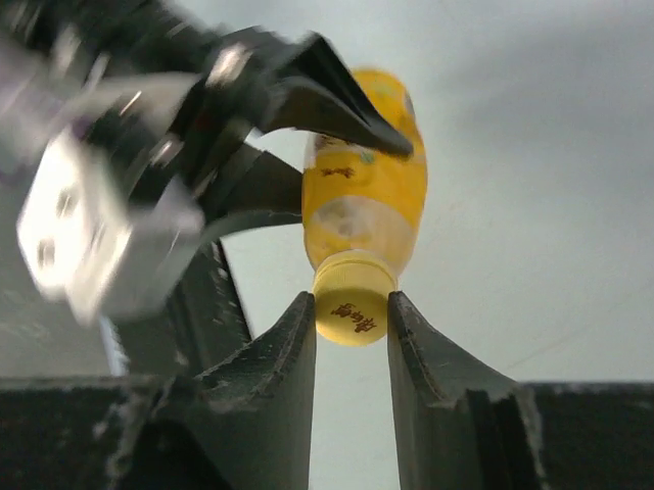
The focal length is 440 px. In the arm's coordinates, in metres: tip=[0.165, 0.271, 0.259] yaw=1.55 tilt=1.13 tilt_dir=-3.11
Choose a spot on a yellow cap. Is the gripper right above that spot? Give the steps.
Yellow cap: at (355, 285)
Going straight down, the gripper lands at: (351, 298)
Offset right in the picture ~ 0.002 m
Offset up in the picture ~ 0.003 m
Picture right, in the arm's axes = (cos(yaw), sin(yaw)) = (cos(1.55), sin(1.55)) = (0.021, 1.000)
Picture up, in the arm's axes = (-sin(yaw), cos(yaw)) = (-1.000, 0.021)
Move = offset right * picture right + offset up * picture up = 0.002 * (0.021, 1.000) + 0.003 * (-1.000, 0.021) = (-0.003, 0.002) m
Goal = tip + move = (0.165, 0.271) + (-0.003, 0.002) = (0.162, 0.273) m
Length of the move = sqrt((-0.003)**2 + 0.002**2) = 0.004 m
Lined up (within 0.02 m)? 0.004 < 0.02, so yes
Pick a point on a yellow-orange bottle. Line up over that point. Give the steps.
Yellow-orange bottle: at (364, 186)
Going straight down, the gripper lands at: (351, 298)
Offset right in the picture ~ 0.002 m
Offset up in the picture ~ 0.052 m
Picture right, in the arm's axes = (cos(yaw), sin(yaw)) = (cos(1.55), sin(1.55)) = (0.021, 1.000)
Picture up, in the arm's axes = (-sin(yaw), cos(yaw)) = (-1.000, 0.021)
Move = offset right * picture right + offset up * picture up = 0.002 * (0.021, 1.000) + 0.052 * (-1.000, 0.021) = (-0.052, 0.003) m
Goal = tip + move = (0.165, 0.271) + (-0.052, 0.003) = (0.113, 0.274) m
Length of the move = sqrt((-0.052)**2 + 0.003**2) = 0.052 m
Already lined up (within 0.02 m)? 0.052 >= 0.02, so no
